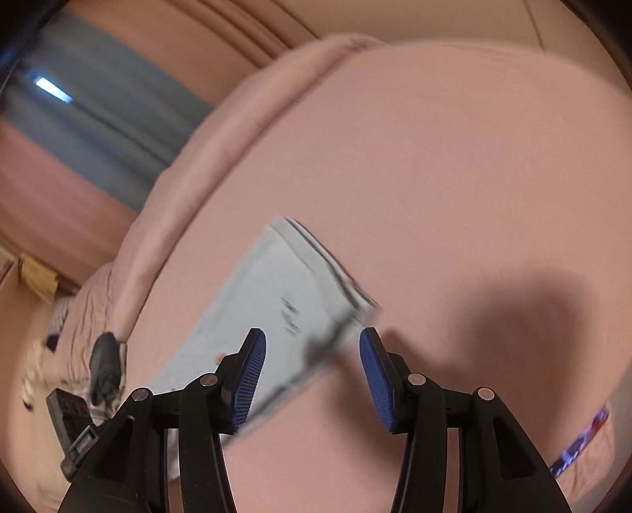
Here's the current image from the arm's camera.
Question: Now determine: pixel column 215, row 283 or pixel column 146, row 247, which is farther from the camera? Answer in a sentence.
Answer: Of the pair pixel column 215, row 283 and pixel column 146, row 247, the one farther out is pixel column 146, row 247.

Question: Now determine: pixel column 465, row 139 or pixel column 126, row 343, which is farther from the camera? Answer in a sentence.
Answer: Of the pair pixel column 465, row 139 and pixel column 126, row 343, the one farther out is pixel column 126, row 343.

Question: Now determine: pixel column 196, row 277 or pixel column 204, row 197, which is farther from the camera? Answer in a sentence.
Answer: Of the pair pixel column 196, row 277 and pixel column 204, row 197, the one farther out is pixel column 204, row 197.

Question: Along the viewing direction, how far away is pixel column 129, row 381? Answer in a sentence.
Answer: From the viewpoint of this photo, pixel column 129, row 381 is 44.7 cm away.

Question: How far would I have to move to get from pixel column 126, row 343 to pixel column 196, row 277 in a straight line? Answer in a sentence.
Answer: As the crow flies, pixel column 126, row 343 to pixel column 196, row 277 is 53.2 cm.

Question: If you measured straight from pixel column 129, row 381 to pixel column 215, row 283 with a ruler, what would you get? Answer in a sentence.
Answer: The 3D distance between pixel column 129, row 381 and pixel column 215, row 283 comes to 46.4 cm.

